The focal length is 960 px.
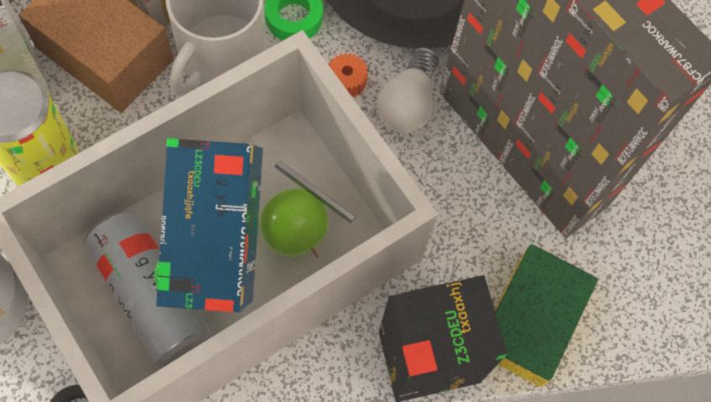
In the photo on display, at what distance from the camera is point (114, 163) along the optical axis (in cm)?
79.0

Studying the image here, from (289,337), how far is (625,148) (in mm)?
320

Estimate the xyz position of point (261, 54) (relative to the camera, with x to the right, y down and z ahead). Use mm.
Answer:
(-80, -123, 808)

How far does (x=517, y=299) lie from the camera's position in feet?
2.713

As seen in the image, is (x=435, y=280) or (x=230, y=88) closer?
(x=230, y=88)

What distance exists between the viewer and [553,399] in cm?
162.0

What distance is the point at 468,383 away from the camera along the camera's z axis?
2.682 feet

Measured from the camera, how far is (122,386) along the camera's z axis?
2.688 ft

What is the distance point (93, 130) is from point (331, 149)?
0.227m

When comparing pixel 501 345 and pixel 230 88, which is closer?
pixel 501 345

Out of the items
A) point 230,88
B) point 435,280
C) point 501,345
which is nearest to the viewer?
point 501,345

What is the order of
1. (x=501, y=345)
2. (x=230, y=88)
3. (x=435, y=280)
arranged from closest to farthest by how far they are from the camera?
(x=501, y=345), (x=230, y=88), (x=435, y=280)

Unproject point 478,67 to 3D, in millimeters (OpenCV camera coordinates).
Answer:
(107, -116, 834)

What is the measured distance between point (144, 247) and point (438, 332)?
26.5cm

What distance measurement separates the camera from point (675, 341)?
2.817 feet

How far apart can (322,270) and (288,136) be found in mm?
208

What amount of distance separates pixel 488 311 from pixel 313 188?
19.6 cm

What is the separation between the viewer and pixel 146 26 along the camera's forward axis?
87.9cm

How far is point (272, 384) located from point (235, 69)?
27.2 cm

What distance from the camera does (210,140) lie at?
2.826ft

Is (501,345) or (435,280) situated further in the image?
(435,280)

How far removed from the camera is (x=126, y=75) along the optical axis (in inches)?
34.44

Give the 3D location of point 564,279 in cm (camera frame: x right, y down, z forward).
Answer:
(18.2, 6.8, 83.6)
